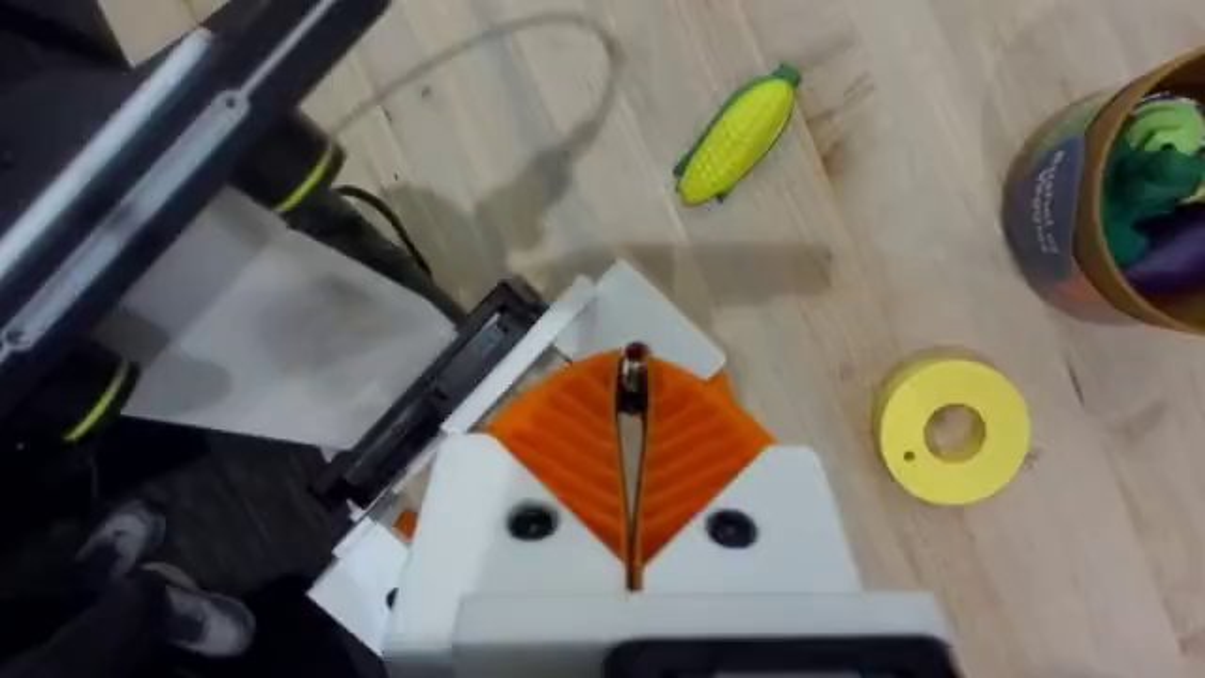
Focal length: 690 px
**What does the yellow vegetable at (740,130) measure lengthwise? (in centimeters) A rough figure will do. Digits only.**
9

**For a two-finger grasp, how wide is the yellow vegetable at (740,130)? (in centimeters) A rough figure will do. Digits only.**
4

**Along the viewing direction, how far away is the yellow vegetable at (740,130)? (in centimeters) A rough figure will do. Digits only.**
38

